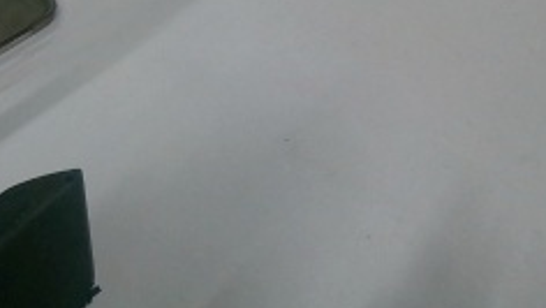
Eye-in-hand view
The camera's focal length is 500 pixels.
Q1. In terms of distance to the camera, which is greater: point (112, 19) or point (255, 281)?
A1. Farther: point (112, 19)

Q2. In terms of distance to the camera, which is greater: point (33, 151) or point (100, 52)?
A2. Farther: point (100, 52)

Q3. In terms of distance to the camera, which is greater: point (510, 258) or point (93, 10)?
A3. Farther: point (93, 10)

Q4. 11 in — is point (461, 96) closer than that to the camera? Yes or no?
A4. Yes

